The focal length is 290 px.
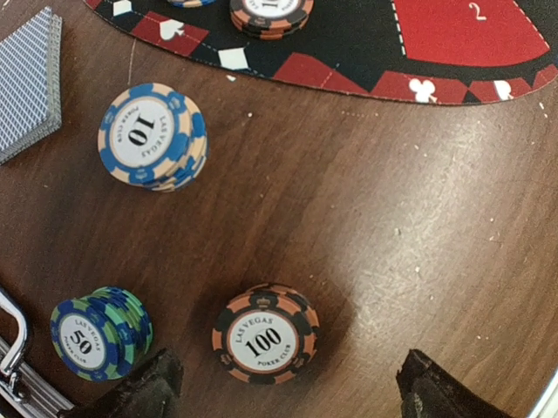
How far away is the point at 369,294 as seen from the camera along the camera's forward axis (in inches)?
5.06

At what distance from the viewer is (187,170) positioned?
11.0 centimetres

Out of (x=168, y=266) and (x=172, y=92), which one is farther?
(x=168, y=266)

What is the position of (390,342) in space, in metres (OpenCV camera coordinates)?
(0.050, 0.061, 0.129)

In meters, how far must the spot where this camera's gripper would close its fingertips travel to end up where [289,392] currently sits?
0.048

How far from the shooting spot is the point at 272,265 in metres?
0.127

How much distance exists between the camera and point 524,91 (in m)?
0.129

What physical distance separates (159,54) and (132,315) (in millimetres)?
128

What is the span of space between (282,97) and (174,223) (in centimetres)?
7.5

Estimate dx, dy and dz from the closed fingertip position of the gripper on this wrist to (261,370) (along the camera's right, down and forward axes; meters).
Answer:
(-0.012, 0.008, 0.014)

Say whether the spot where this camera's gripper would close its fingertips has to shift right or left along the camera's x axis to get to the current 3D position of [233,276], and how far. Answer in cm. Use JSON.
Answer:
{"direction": "left", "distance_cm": 2.5}

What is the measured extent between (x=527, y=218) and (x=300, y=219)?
5.25 inches

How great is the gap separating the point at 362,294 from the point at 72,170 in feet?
0.518

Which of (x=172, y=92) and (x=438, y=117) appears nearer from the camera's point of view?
(x=172, y=92)

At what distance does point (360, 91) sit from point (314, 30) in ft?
0.131

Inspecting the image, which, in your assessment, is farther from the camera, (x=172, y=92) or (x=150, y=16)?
(x=150, y=16)

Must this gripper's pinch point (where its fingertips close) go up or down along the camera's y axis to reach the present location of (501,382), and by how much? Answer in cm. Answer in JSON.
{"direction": "down", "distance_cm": 5.2}

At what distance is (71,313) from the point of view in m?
0.100

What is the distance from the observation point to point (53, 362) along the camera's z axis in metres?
0.123

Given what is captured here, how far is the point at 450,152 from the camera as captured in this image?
0.425 ft

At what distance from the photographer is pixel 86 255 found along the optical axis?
124 mm

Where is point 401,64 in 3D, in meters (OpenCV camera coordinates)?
(0.057, -0.077, 0.126)

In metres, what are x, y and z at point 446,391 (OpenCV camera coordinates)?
(0.043, 0.047, 0.062)

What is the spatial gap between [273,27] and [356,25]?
0.045 meters

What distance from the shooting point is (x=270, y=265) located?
0.127m
